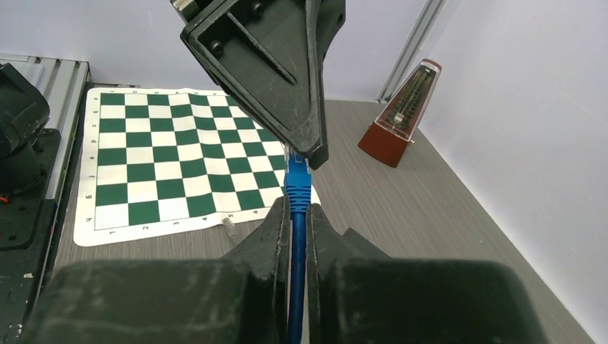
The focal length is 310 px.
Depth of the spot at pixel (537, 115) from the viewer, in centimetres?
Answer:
54.7 centimetres
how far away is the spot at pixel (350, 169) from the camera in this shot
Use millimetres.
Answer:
595 millimetres
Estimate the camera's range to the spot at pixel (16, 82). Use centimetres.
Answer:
31.8 centimetres
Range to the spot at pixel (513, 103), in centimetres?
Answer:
58.4 centimetres
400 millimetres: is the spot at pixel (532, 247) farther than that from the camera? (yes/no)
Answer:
Yes
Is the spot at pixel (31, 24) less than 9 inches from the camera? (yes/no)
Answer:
No
